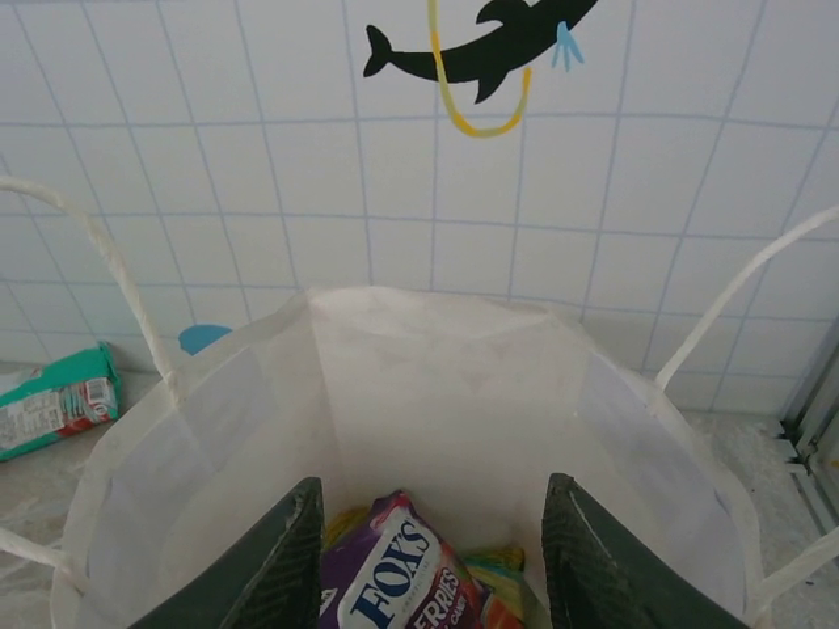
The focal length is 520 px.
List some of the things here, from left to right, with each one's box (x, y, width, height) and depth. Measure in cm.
1. green snack package: [0, 343, 121, 118], 52.4 cm
2. white paper bag: [0, 178, 839, 451], 26.7 cm

